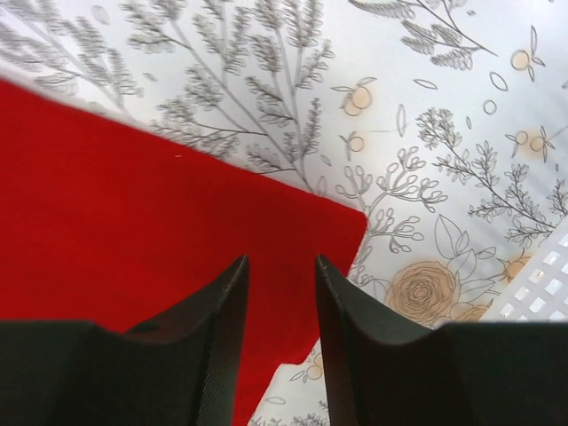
Estimate how far the red cloth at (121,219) sits to the left or right of the gripper tips.
Left: 74 mm.
How far are the tips of the gripper jaws from the white lattice basket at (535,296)?
Approximately 136 mm.
how much further forward from fingertips to the red cloth
Approximately 21 mm.
